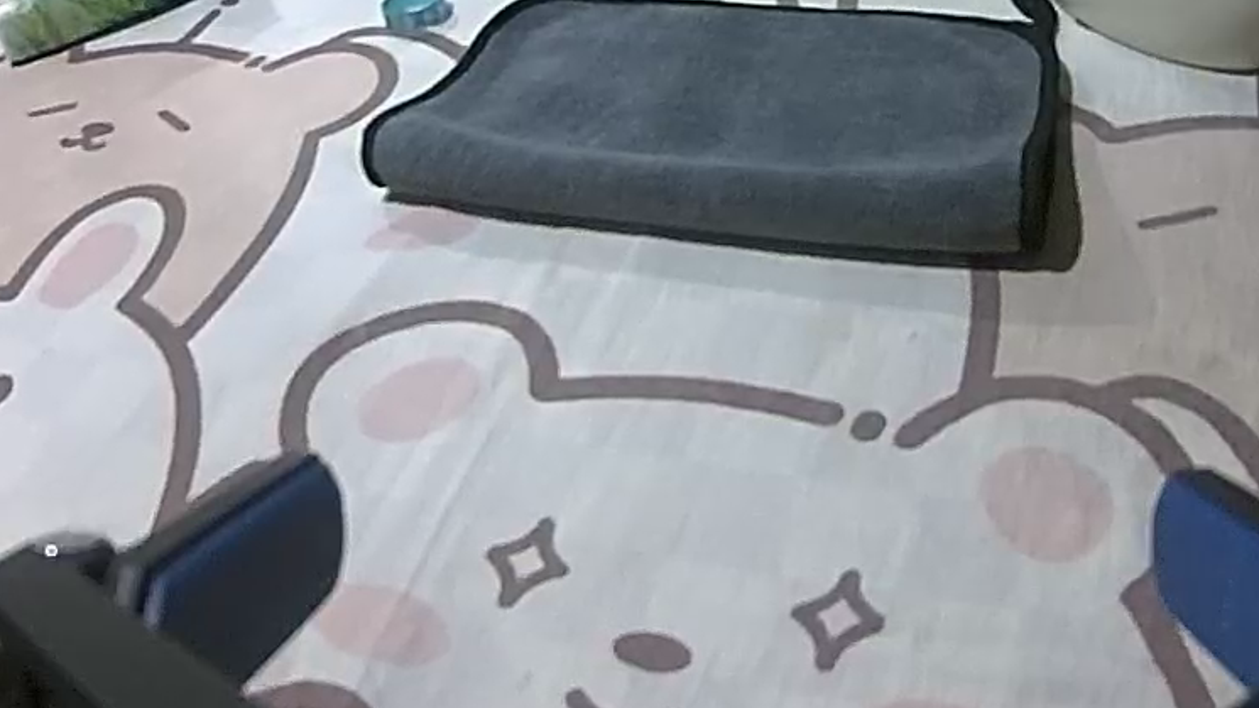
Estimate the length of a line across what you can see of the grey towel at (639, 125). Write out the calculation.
Physical span ≈ 30.5 cm
Edge pixels: (370, 125), (1057, 125)
Span in pixels = 1057 - 370 = 687 px
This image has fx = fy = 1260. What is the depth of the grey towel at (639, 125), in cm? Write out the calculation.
Depth = focal length * physical span / span in pixels = 1260 * 30.5 / 687 = 55.9 cm
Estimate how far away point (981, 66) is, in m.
0.593
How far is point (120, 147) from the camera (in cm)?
63.1
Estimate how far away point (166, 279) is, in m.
0.532
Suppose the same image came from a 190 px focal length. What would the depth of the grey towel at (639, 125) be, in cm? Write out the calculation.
Depth = focal length * physical span / span in pixels = 190 * 30.5 / 687 = 8.4 cm
